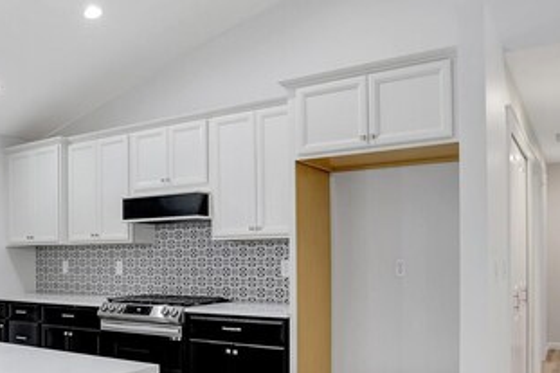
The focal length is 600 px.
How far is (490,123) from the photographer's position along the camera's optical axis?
3.23 meters

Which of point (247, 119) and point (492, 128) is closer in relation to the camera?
point (492, 128)

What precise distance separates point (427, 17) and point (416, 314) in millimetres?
1871

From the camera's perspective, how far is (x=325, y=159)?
387cm

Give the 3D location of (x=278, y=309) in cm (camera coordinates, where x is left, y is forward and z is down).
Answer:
(2, 386, 79)

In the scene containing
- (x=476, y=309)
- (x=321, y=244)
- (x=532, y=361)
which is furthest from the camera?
(x=532, y=361)

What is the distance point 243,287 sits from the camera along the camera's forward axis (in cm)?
440

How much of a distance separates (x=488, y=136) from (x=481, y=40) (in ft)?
1.46

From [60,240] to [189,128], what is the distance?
1.58 meters

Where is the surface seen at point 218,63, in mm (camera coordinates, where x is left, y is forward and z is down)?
(491, 4740, -928)

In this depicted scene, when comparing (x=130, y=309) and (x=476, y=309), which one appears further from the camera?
(x=130, y=309)

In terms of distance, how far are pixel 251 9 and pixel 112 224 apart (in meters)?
1.93

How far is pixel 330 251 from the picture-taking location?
4182 millimetres

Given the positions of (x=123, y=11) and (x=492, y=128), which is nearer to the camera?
(x=492, y=128)

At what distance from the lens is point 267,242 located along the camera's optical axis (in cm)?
432

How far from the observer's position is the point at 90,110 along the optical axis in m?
5.24

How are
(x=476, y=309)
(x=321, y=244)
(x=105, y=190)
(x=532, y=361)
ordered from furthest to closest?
(x=532, y=361) → (x=105, y=190) → (x=321, y=244) → (x=476, y=309)

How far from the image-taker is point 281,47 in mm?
4522

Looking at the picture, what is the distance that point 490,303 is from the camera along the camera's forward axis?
311 centimetres

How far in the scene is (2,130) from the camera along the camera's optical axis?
522 cm

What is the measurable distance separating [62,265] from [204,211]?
1.97m

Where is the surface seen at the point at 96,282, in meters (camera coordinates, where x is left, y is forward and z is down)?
(1.64, 5.13, 0.85)

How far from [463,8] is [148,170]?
2.41 meters
